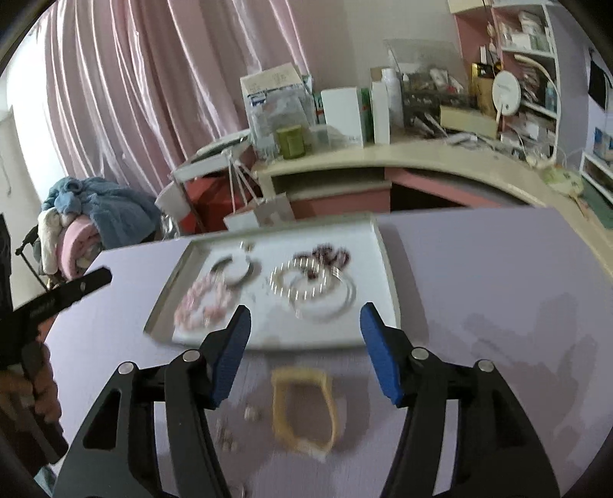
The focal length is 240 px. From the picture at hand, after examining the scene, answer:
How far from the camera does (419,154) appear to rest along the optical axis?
0.56 m

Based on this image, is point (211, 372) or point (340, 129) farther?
point (340, 129)

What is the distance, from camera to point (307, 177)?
2.375ft

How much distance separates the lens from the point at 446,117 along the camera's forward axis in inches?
23.85

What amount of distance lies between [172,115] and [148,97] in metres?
0.15

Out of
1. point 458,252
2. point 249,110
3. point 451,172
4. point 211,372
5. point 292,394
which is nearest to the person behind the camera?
point 211,372

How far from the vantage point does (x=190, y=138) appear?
88.8 centimetres

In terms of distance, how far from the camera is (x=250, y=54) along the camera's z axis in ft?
2.30

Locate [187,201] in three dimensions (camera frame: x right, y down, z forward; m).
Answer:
(-0.370, -0.149, 0.663)

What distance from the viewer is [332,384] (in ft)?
0.61

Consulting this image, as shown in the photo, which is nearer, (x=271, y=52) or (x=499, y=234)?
(x=499, y=234)

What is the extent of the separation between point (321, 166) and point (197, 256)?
0.41 m

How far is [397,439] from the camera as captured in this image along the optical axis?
0.13 metres

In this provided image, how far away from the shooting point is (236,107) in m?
0.83

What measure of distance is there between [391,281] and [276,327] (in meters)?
0.13

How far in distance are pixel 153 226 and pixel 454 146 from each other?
135.2 centimetres

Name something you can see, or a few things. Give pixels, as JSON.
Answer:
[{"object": "yellow band", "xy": [302, 408]}]

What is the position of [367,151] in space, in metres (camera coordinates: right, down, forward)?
(0.179, -0.282, 0.625)
